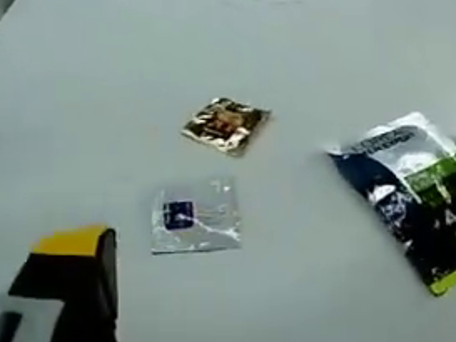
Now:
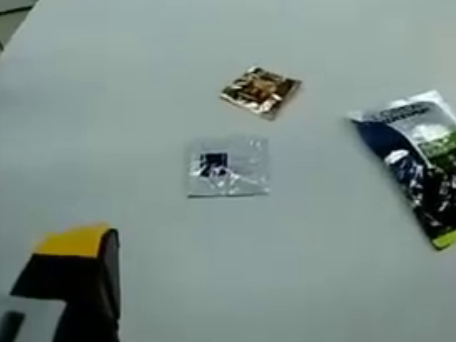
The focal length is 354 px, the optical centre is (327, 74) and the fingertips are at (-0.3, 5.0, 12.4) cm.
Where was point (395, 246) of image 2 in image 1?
[386, 291]
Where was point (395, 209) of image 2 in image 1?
[383, 252]
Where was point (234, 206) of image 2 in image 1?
[204, 261]
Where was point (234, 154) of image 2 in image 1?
[200, 202]
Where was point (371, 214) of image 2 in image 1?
[357, 258]
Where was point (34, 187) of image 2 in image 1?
out of view
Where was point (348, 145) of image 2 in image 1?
[326, 183]
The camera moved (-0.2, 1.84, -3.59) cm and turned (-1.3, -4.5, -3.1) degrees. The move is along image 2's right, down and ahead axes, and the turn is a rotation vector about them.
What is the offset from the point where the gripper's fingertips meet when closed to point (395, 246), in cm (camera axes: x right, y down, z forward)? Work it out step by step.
In image 1: (386, 291)
Lens distortion: too large to triangulate
Depth: about 23.3 cm
Right of the camera: about 4.9 cm
Down from the camera: about 12.5 cm
Offset = (right, down, depth) - fingertips = (4.9, 12.5, 23.3) - (-0.3, 5.0, 12.4) = (5.2, 7.5, 10.9) cm
If I closed now, would that point be between the fingertips? no
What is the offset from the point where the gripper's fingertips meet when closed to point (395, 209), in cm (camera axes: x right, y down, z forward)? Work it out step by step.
In image 1: (383, 252)
Lens distortion: too large to triangulate
Depth: about 26.1 cm
Right of the camera: about 5.3 cm
Down from the camera: about 10.7 cm
Offset = (right, down, depth) - fingertips = (5.3, 10.7, 26.1) - (-0.3, 5.0, 12.4) = (5.6, 5.7, 13.7) cm
If I closed now, would that point be between the fingertips? no
